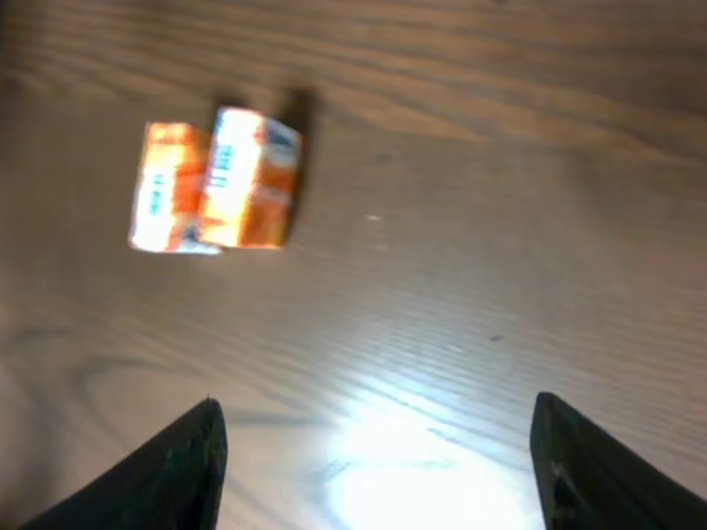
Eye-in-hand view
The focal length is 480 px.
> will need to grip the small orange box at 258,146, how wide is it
5.0 centimetres
